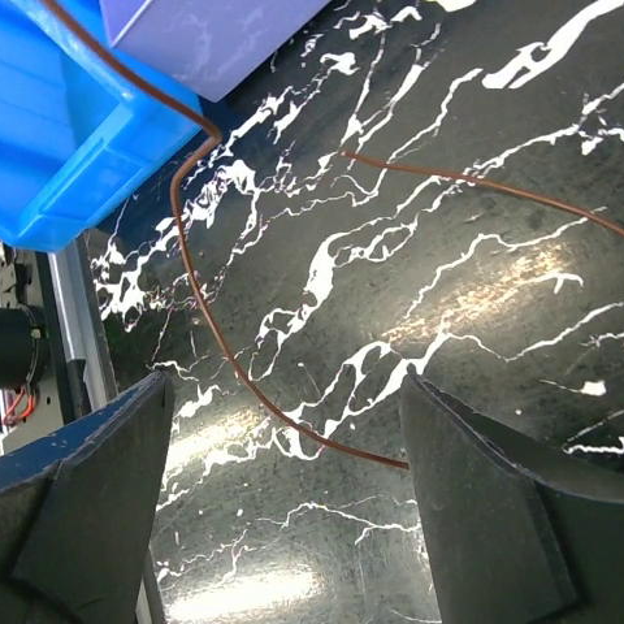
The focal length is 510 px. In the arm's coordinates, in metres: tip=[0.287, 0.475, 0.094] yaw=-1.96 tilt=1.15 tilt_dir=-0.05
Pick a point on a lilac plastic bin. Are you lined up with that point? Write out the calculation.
Lilac plastic bin: at (206, 44)
Going straight down, the gripper lands at: (402, 388)
Offset right in the picture: about -0.075 m
Offset up in the picture: about 0.170 m
Picture right, in the arm's axes = (cos(yaw), sin(yaw)) = (cos(-1.96), sin(-1.96)) = (-0.379, -0.925)
Picture up, in the arm's axes = (-sin(yaw), cos(yaw)) = (0.925, -0.379)
Move = offset right * picture right + offset up * picture up = -0.075 * (-0.379, -0.925) + 0.170 * (0.925, -0.379) = (0.186, 0.005) m
New position = tip + move = (0.287, 0.475) + (0.186, 0.005) = (0.473, 0.480) m
Length of the move = sqrt(0.186^2 + 0.005^2) = 0.186 m
Lined up (within 0.02 m)? 0.186 >= 0.02, so no
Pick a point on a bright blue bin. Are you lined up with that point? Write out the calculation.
Bright blue bin: at (24, 133)
Going straight down, the gripper lands at: (402, 388)
Offset right in the picture: about -0.254 m
Offset up in the picture: about 0.183 m
Picture right, in the arm's axes = (cos(yaw), sin(yaw)) = (cos(-1.96), sin(-1.96)) = (-0.379, -0.925)
Picture up, in the arm's axes = (-sin(yaw), cos(yaw)) = (0.925, -0.379)
Move = offset right * picture right + offset up * picture up = -0.254 * (-0.379, -0.925) + 0.183 * (0.925, -0.379) = (0.266, 0.166) m
New position = tip + move = (0.287, 0.475) + (0.266, 0.166) = (0.553, 0.641) m
Length of the move = sqrt(0.266^2 + 0.166^2) = 0.314 m
Lined up (within 0.02 m)? 0.314 >= 0.02, so no
